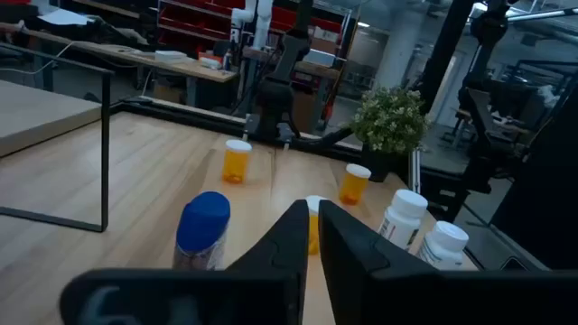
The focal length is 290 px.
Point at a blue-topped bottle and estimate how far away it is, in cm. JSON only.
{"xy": [200, 245], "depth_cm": 24.9}
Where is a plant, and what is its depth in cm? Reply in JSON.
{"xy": [388, 125], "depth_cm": 59.5}
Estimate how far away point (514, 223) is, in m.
2.900
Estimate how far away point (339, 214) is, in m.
0.090
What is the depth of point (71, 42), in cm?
210.1
